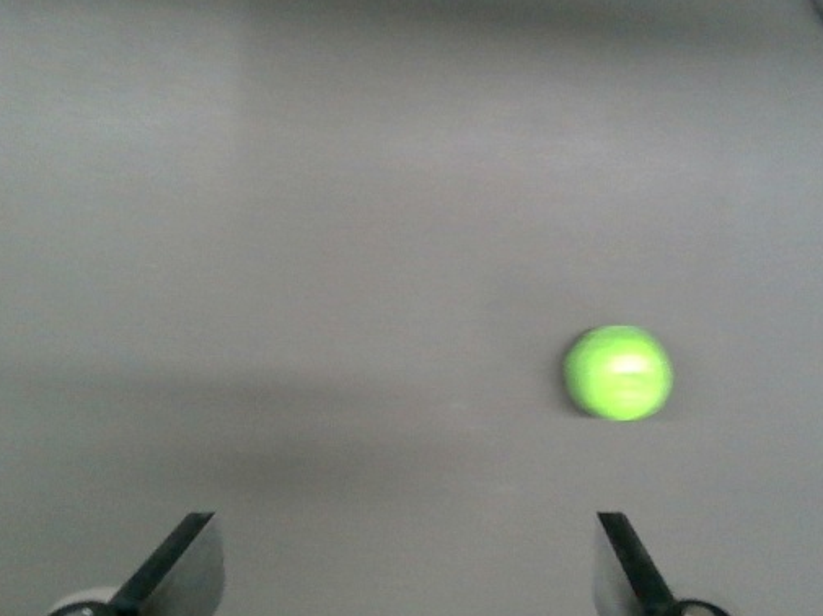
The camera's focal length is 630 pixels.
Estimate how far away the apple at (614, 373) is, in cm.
48.6
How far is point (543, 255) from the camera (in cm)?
53.0
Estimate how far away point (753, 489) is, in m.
0.558
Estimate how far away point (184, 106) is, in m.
0.514
